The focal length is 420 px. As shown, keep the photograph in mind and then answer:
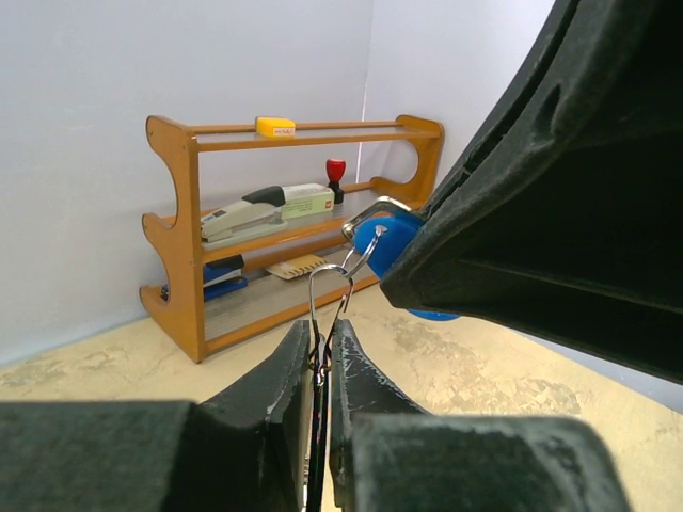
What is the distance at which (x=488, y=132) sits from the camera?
0.291 ft

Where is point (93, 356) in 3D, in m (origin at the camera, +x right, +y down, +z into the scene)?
(-0.341, 0.131, 0.553)

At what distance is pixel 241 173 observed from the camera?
2.316 feet

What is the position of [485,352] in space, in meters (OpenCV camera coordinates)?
(0.212, 0.142, 0.634)

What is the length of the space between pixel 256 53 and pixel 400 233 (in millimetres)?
646

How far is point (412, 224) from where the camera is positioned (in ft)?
0.382

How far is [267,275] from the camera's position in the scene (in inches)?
31.30

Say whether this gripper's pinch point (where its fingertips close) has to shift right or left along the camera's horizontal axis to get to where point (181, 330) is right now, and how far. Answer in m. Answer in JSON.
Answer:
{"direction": "left", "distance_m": 0.216}

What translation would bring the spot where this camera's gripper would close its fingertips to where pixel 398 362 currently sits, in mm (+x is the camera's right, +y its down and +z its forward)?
(83, 123, 451)

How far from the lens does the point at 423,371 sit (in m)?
0.584

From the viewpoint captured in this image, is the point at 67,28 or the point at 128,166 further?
the point at 128,166

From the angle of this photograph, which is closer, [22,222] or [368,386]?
[368,386]

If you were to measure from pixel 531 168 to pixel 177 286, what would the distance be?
1.760ft

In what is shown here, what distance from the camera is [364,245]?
0.124 metres

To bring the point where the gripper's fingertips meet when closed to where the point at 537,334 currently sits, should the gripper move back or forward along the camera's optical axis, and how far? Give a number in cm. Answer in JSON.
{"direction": "back", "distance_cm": 4.5}

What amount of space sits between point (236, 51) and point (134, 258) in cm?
35.3

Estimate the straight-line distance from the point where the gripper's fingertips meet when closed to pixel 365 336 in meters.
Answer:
0.508

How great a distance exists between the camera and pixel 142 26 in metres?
0.530

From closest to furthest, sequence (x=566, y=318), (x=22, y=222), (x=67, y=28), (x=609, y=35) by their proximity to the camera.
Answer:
1. (x=609, y=35)
2. (x=566, y=318)
3. (x=67, y=28)
4. (x=22, y=222)

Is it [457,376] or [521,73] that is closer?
[521,73]

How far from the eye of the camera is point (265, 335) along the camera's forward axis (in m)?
0.626

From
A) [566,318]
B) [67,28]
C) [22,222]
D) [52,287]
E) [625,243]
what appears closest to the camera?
[625,243]

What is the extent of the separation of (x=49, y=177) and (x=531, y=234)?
60.8 cm

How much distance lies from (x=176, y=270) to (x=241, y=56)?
1.156 feet

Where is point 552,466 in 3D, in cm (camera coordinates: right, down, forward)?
(1.6, 1.6, 3.2)

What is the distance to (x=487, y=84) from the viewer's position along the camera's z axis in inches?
26.82

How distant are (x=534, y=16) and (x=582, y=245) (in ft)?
2.220
